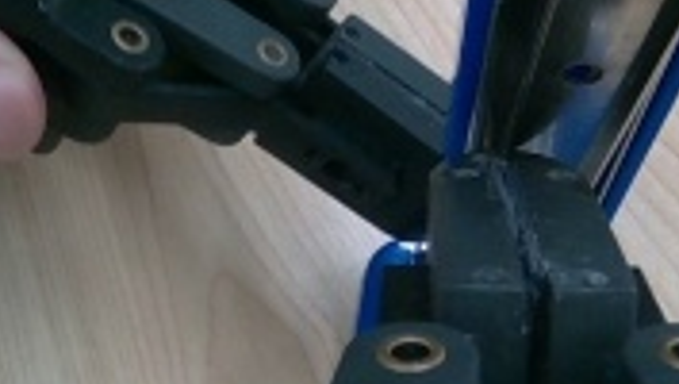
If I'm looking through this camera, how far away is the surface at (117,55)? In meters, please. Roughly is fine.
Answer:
0.11m
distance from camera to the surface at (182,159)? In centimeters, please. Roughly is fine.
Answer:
21cm
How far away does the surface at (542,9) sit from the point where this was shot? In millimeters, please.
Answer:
81mm
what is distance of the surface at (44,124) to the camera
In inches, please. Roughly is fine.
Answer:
5in
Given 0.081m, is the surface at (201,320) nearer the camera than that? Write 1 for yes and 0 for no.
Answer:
0
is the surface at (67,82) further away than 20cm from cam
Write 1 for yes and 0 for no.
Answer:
0
